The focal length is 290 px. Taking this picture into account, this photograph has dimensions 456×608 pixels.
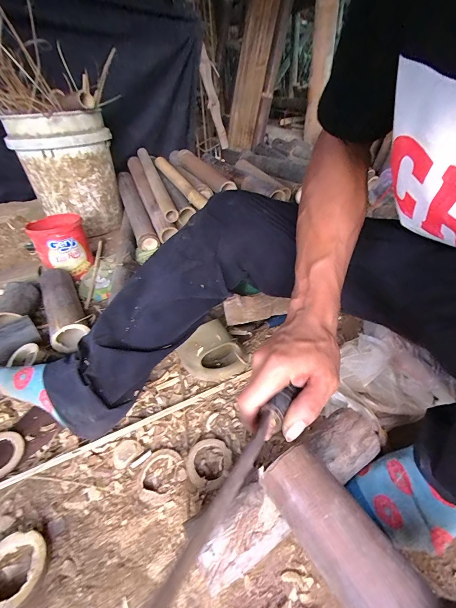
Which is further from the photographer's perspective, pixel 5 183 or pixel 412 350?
pixel 5 183

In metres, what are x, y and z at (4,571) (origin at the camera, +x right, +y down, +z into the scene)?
(-0.266, 0.318, 0.340)

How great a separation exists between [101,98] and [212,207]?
0.750 metres

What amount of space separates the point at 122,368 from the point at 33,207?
1066 mm

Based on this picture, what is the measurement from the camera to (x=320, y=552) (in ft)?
0.871

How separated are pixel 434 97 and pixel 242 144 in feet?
6.832

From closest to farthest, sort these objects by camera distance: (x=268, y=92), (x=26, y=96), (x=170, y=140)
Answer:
1. (x=26, y=96)
2. (x=170, y=140)
3. (x=268, y=92)

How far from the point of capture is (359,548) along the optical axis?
0.257 m

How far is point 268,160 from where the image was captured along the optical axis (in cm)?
119.7

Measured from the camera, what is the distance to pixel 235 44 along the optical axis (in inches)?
83.15

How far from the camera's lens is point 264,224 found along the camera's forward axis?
17.55 inches

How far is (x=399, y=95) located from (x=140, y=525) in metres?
0.535

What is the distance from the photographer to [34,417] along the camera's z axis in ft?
1.565

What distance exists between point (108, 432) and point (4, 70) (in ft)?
2.641

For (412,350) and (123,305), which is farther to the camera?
(123,305)

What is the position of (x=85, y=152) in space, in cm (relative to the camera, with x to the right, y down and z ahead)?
(-43.1, -45.9, 86.7)

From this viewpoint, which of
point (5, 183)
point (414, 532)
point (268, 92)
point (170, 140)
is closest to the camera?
point (414, 532)

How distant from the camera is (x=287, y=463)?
306 millimetres

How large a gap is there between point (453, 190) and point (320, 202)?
13.1cm

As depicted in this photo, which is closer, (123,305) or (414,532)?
(414,532)

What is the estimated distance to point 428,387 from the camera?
1.439 feet

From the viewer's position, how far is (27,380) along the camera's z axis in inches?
17.58

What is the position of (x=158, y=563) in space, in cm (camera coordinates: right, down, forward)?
(-8.2, 30.8, 33.9)
